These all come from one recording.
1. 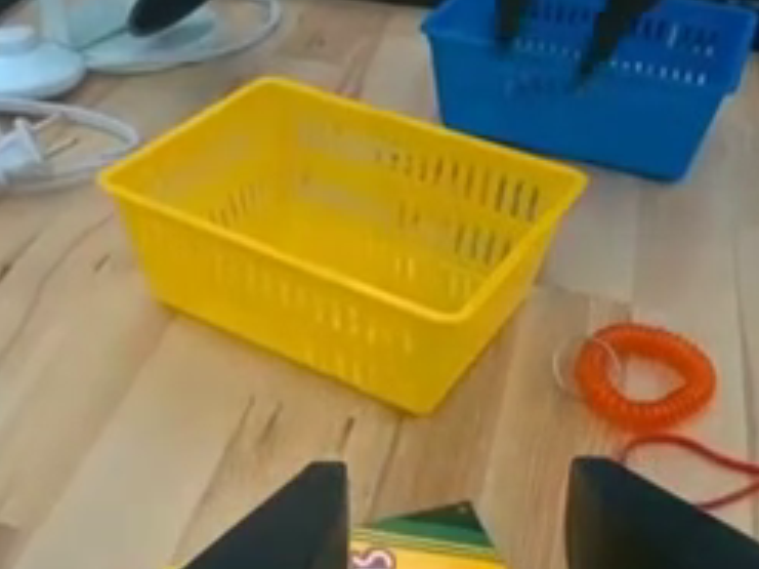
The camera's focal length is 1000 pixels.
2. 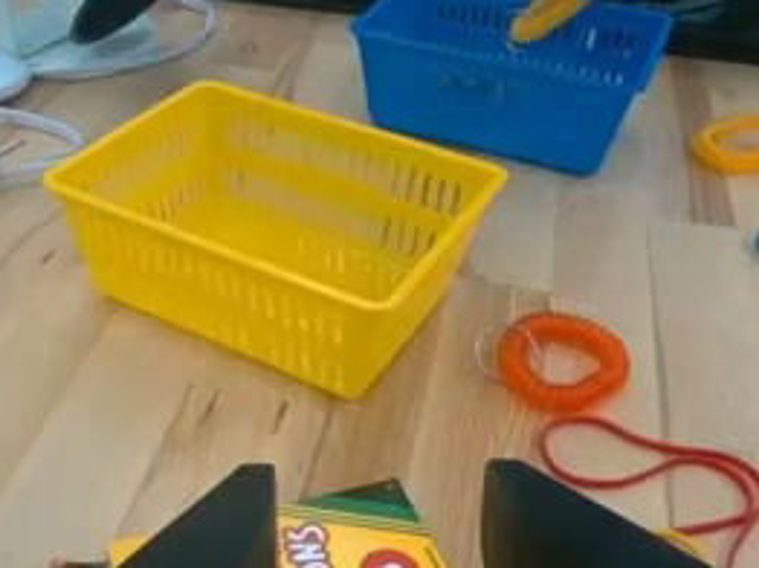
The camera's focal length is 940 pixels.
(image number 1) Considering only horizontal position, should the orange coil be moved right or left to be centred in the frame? left
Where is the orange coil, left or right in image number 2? right
